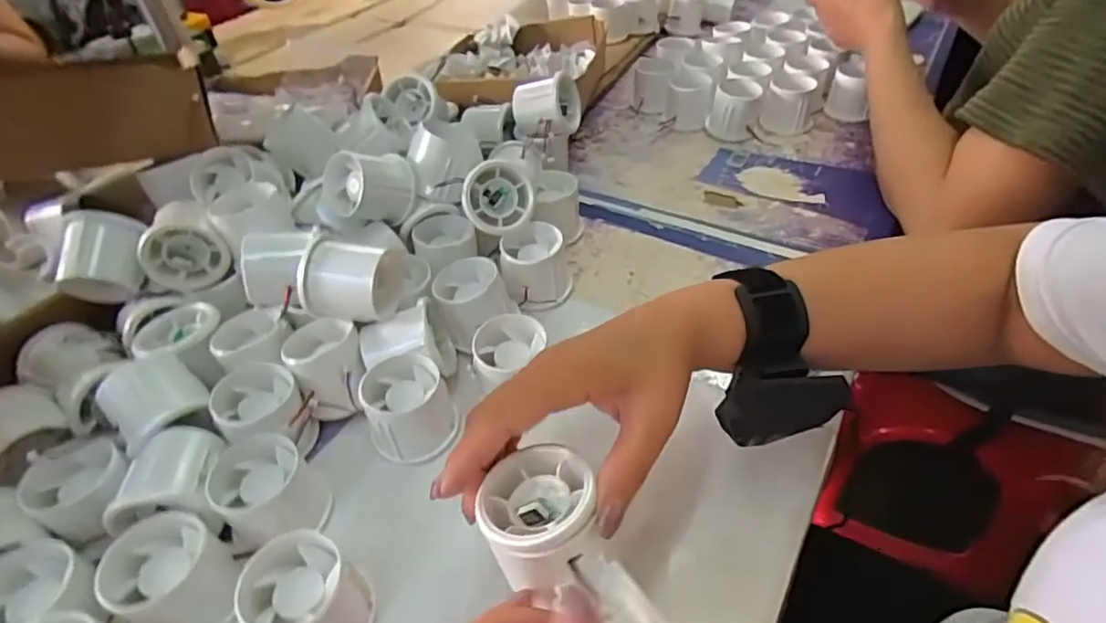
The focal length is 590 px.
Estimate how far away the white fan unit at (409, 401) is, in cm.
38.8
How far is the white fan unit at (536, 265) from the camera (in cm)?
48.1
